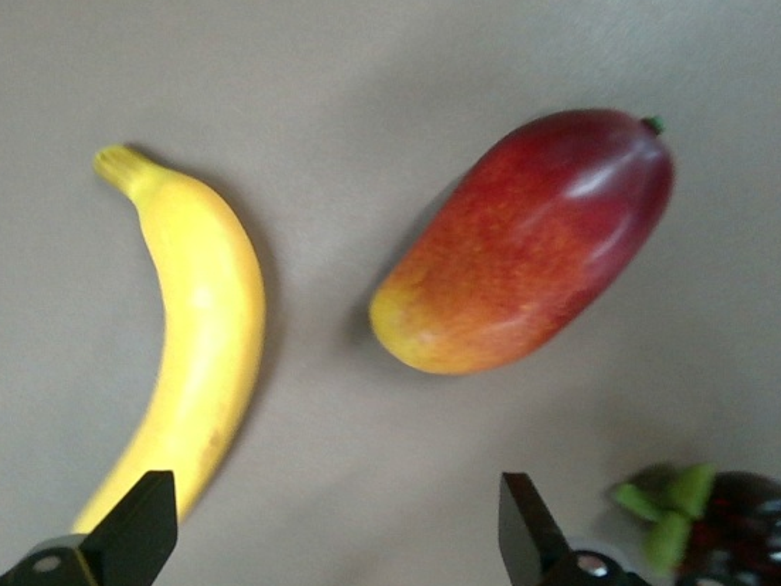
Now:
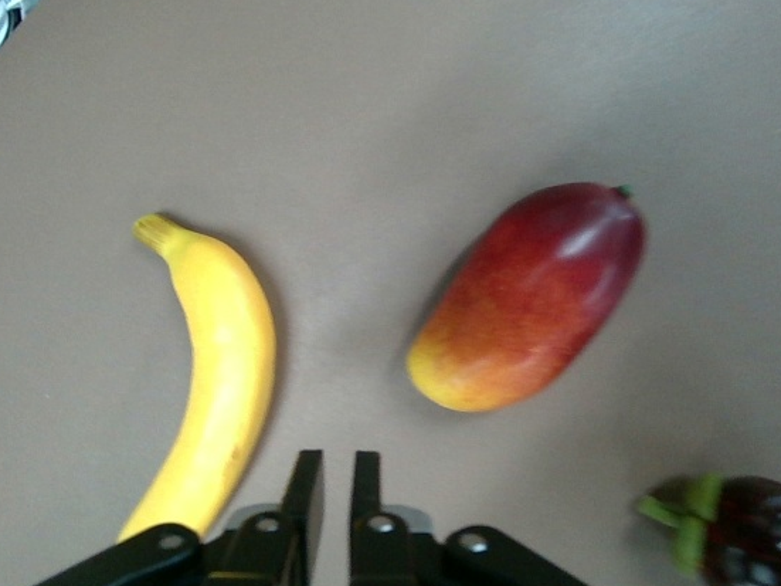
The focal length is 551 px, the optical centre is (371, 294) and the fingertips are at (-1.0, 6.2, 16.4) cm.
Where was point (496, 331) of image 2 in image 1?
[481, 280]
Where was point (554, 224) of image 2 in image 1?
[566, 155]
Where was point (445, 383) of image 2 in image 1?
[413, 338]
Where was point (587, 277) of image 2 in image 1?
[600, 223]
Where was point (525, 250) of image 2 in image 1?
[527, 183]
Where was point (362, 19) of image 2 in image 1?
out of view
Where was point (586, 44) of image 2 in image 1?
out of view
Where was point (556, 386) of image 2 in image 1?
[542, 353]
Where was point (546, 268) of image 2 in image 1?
[551, 208]
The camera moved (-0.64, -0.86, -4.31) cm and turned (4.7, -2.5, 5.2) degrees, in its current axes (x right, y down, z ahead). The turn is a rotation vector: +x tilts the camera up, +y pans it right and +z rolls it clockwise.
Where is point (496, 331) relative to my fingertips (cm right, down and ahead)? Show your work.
Same point in image 1: (481, 280)
Lens distortion: small
With the camera's turn undone = (481, 280) rotated by (-4.7, 2.5, -5.2) degrees = (507, 314)
Shift in y = 314 - 331 = -17 px
Pixels from centre = 314 - 294 = 20 px
Depth = (focal length × move down - pixels from centre × move ahead) / shift = (551 × (-0.86) - 20 × (-4.31)) / (-17) = (-473.86 - (-86.2)) / (-17) = -387.66 / (-17) = 22.8 cm
Right of the camera = (x - centre x) × depth / focal length = (496 - 371) × 22.8 / 551 = 5.2 cm
Down from the camera = (y - centre y) × depth / focal length = (331 - 294) × 22.8 / 551 = 1.5 cm
Offset = (right, down, depth) - fingertips = (5.2, 1.5, 22.8) - (-1.0, 6.2, 16.4) = (6.2, -4.7, 6.4) cm
Is that point where the fingertips would close? no
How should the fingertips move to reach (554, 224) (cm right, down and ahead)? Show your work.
Same point in image 1: (566, 155)
Lens distortion: small
With the camera's turn undone = (566, 155) rotated by (-4.7, 2.5, -5.2) degrees = (578, 182)
Shift in y = 182 - 224 = -42 px
Pixels from centre = 182 - 294 = -112 px
Depth = (focal length × move down - pixels from centre × move ahead) / shift = (551 × (-0.86) - (-112) × (-4.31)) / (-42) = (-473.86 - 482.72) / (-42) = -956.58 / (-42) = 22.8 cm
Right of the camera = (x - centre x) × depth / focal length = (554 - 371) × 22.8 / 551 = 7.6 cm
Down from the camera = (y - centre y) × depth / focal length = (224 - 294) × 22.8 / 551 = -2.9 cm
Offset = (right, down, depth) - fingertips = (7.6, -2.9, 22.8) - (-1.0, 6.2, 16.4) = (8.6, -9.1, 6.4) cm
Is that point where the fingertips would close? no
